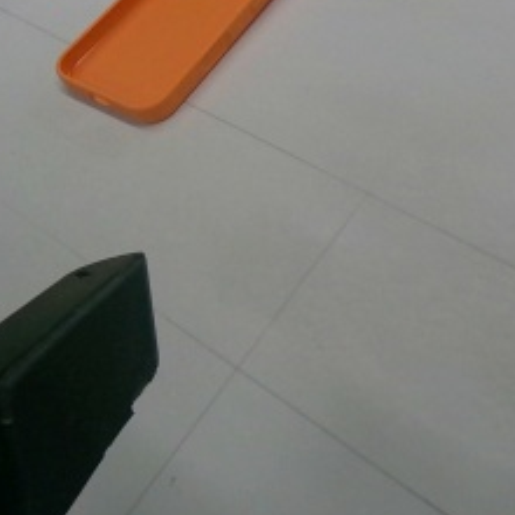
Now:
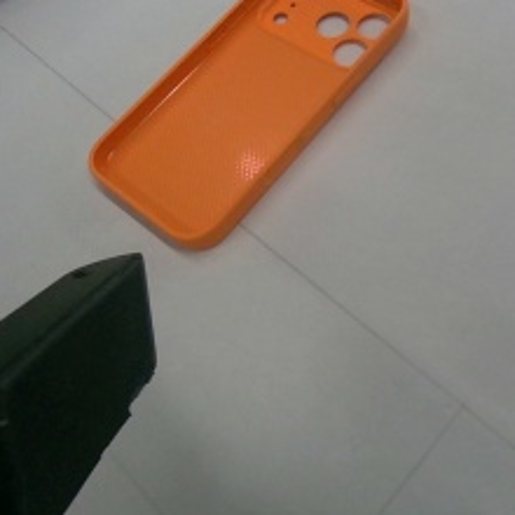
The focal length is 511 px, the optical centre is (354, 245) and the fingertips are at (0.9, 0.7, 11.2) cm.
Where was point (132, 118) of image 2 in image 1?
[92, 34]
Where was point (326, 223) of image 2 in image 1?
[254, 92]
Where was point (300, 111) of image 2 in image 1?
[227, 19]
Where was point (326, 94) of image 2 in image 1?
[245, 3]
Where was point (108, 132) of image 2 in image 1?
[73, 45]
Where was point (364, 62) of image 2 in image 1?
out of view
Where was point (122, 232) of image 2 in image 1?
[88, 121]
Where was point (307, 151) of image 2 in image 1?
[234, 46]
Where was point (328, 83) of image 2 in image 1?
out of view
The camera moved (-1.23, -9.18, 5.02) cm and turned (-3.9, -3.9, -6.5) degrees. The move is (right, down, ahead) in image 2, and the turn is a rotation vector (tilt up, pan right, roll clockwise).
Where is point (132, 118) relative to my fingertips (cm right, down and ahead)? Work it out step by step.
Match in image 1: (92, 34)
Lens distortion: small
With the camera's turn undone = (92, 34) rotated by (3.9, 3.9, 6.5) degrees = (154, -27)
Disparity in y = -27 − 118 = -145 px
Pixels from centre = -27 − 245 = -272 px
Depth = (focal length × move down − pixels from centre × move ahead) / disparity = (511 × (-9.18) − (-272) × 5.02) / (-145) = (-4690.98 − (-1365.44)) / (-145) = -3325.54 / (-145) = 22.9 cm
Right of the camera ≈ -10.1 cm
Down from the camera ≈ -5.7 cm
Offset = (right, down, depth) − fingertips = (-10.1, -5.7, 22.9) − (0.9, 0.7, 11.2) = (-11.0, -6.4, 11.7) cm
Would the fingertips close on that exact spot? no
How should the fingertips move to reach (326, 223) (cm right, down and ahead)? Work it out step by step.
Match in image 1: (254, 92)
Lens distortion: small
With the camera's turn undone = (254, 92) rotated by (3.9, 3.9, 6.5) degrees = (308, 46)
Disparity in y = 46 − 223 = -177 px
Pixels from centre = 46 − 245 = -199 px
Depth = (focal length × move down − pixels from centre × move ahead) / disparity = (511 × (-9.18) − (-199) × 5.02) / (-177) = (-4690.98 − (-998.98)) / (-177) = -3692 / (-177) = 20.9 cm
Right of the camera = (x − centre x) × depth / focal length = (326 − 354) × 20.9 / 511 = -1.1 cm
Down from the camera = (y − centre y) × depth / focal length = (223 − 245) × 20.9 / 511 = -0.9 cm
Offset = (right, down, depth) − fingertips = (-1.1, -0.9, 20.9) − (0.9, 0.7, 11.2) = (-2.0, -1.6, 9.7) cm
Would the fingertips close on that exact spot? no
